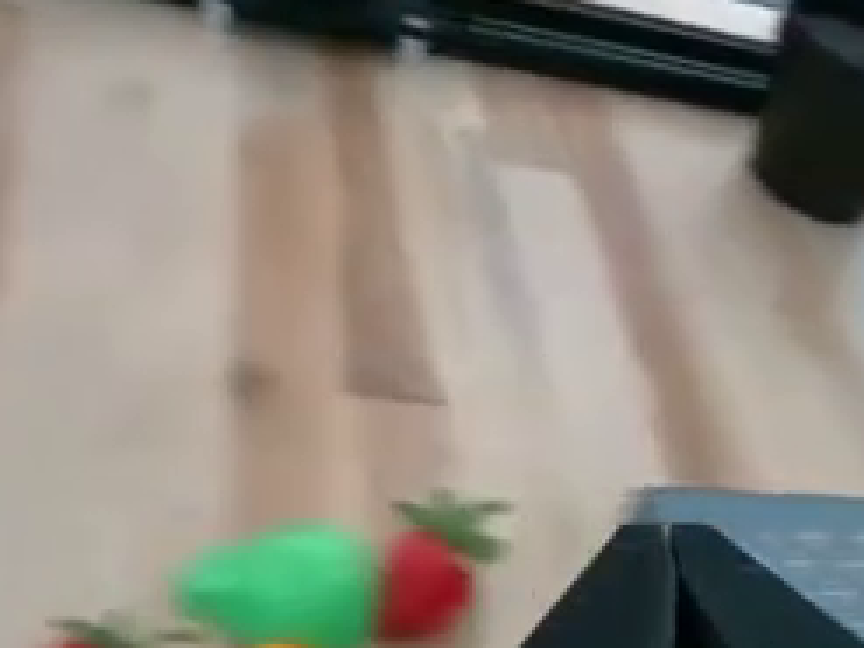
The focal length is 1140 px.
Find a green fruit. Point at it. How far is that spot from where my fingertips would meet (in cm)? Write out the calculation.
Where the fingertips would meet: pixel (672, 571), depth ~ 10.9 cm
Green fruit: pixel (274, 586), depth ~ 34.9 cm
Forward = object depth - fingertip depth = 34.9 - 10.9 = 24.0 cm
Right of the fingertips ~ -9.9 cm
Down from the fingertips ~ 4.6 cm
Total distance = sqrt(forward**2 + right**2 + down**2) = sqrt(24.0**2 + (-9.9)**2 + 4.6**2) = 26.4 cm
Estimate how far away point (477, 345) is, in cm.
48.8
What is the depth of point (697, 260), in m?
0.592
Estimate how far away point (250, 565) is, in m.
0.353
